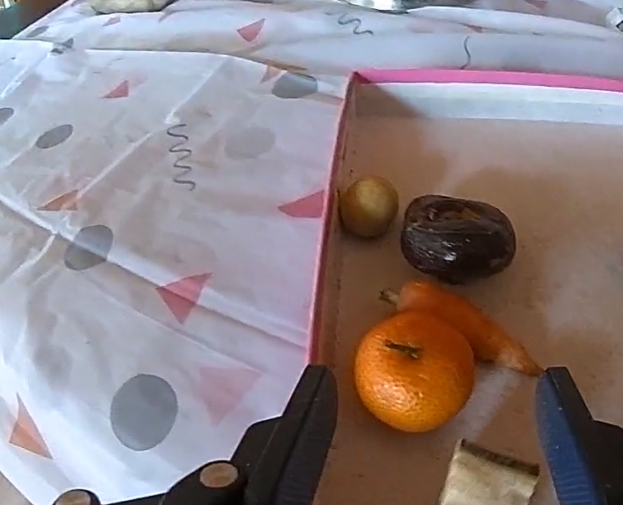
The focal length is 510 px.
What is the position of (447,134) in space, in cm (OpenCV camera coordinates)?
(7.4, -6.6, 27.0)

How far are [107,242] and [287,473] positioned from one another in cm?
20.0

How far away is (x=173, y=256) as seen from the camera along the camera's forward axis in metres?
0.24

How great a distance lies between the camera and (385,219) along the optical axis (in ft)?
0.70

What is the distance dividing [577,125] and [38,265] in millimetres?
317

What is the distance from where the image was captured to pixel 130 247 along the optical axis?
0.799 ft

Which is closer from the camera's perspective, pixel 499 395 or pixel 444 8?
pixel 499 395

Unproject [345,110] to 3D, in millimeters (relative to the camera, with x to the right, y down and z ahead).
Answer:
(16, -71, 251)

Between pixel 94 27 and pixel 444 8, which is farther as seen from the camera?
pixel 94 27

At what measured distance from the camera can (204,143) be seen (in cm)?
29.7

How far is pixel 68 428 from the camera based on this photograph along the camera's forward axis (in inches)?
7.49

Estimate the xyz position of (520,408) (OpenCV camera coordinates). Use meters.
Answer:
(0.072, 0.056, 0.163)

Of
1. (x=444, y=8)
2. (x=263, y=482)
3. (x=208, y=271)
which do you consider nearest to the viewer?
(x=263, y=482)

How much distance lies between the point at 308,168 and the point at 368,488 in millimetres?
170

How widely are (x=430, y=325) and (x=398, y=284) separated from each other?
0.05m

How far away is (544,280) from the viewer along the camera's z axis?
19.8 cm

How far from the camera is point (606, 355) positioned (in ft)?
0.56

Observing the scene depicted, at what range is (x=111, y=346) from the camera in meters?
0.21

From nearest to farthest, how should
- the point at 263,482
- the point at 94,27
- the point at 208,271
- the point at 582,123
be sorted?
the point at 263,482
the point at 208,271
the point at 582,123
the point at 94,27

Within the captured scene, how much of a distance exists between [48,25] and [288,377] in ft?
1.87

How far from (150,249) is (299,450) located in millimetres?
175

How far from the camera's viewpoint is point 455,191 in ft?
0.79

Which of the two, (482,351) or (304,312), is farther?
(304,312)
